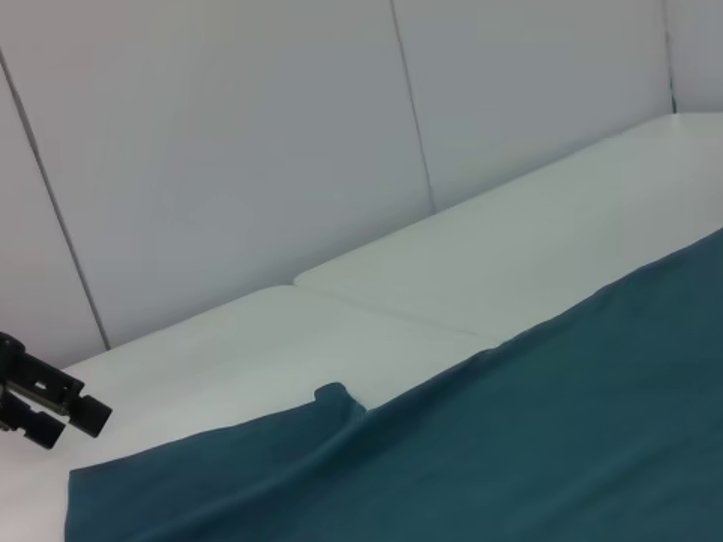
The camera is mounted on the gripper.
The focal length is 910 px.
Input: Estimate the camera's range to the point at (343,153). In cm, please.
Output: 94.4 cm
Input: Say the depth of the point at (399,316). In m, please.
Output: 0.745 m
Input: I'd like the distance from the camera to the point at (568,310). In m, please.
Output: 0.669 m
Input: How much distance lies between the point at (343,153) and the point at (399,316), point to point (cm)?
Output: 25.8 cm
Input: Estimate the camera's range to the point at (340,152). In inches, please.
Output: 37.1 in
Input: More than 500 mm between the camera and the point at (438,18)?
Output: yep
